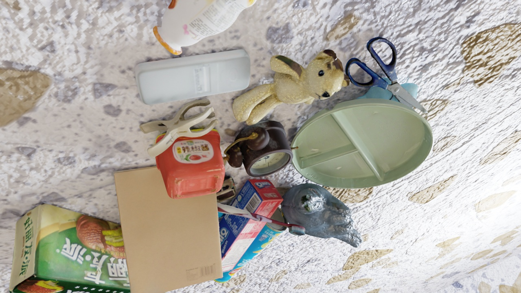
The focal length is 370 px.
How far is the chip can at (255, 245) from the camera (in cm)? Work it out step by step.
Opposite edges: (282, 212), (220, 283)
Physical size across the view ≈ 19.6 cm
Size in pixels = √((282 − 220)² + (283 − 212)²) = 94 px
Depth = focal length × physical size ÷ size in pixels = 370 × 19.6 ÷ 94 = 77.1 cm
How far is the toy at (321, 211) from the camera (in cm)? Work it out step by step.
Opposite edges: (285, 192), (361, 242)
Physical size across the view ≈ 17.4 cm
Size in pixels = √((361 − 285)² + (242 − 192)²) = 91 px
Depth = focal length × physical size ÷ size in pixels = 370 × 17.4 ÷ 91 = 70.7 cm
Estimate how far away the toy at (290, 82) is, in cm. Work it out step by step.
Opposite edges: (232, 102), (342, 64)
Physical size across the view ≈ 15.2 cm
Size in pixels = √((342 − 232)² + (102 − 64)²) = 116 px
Depth = focal length × physical size ÷ size in pixels = 370 × 15.2 ÷ 116 = 48.5 cm
